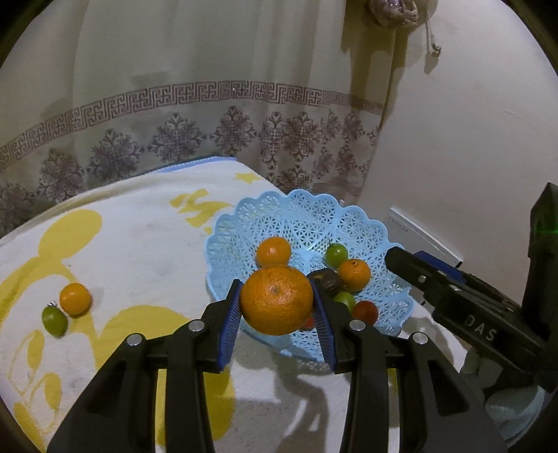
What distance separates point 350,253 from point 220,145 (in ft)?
1.423

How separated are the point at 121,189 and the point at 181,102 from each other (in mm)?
231

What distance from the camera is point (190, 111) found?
41.2cm

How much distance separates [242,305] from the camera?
10.4 cm

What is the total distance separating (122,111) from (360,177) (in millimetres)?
920

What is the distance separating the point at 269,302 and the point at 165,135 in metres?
0.481

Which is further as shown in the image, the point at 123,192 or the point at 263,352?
the point at 123,192

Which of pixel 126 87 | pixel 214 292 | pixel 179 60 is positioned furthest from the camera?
pixel 179 60

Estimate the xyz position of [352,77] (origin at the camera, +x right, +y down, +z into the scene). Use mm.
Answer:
(287, -578, 625)

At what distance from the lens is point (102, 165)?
1.125 ft

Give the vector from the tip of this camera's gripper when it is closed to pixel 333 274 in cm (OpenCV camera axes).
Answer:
(5.9, 1.1, 8.1)

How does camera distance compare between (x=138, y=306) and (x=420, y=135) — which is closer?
(x=138, y=306)

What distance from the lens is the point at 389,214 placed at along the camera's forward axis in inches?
34.93

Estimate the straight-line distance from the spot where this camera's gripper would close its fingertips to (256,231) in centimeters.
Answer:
13.6

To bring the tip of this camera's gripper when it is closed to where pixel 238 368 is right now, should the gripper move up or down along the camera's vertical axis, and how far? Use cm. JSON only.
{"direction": "down", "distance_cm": 8.7}

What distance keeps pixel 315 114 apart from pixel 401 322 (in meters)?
0.536

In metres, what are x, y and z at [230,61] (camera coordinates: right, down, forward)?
(-0.108, -0.394, 0.382)

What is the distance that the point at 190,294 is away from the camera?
20.8cm

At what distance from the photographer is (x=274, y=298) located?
9.7cm

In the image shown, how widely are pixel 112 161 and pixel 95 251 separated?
25.0 cm

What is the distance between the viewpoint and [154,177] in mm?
344

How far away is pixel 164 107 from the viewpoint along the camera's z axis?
37.2cm

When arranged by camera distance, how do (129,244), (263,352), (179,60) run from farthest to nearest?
(179,60) > (129,244) > (263,352)

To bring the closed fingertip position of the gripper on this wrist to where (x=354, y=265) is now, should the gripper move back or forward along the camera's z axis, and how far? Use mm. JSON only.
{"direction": "forward", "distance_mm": 91}

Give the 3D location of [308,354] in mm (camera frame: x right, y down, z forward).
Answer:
(22, 84, 126)

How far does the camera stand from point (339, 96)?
0.662 m

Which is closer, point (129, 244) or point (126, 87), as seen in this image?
point (129, 244)
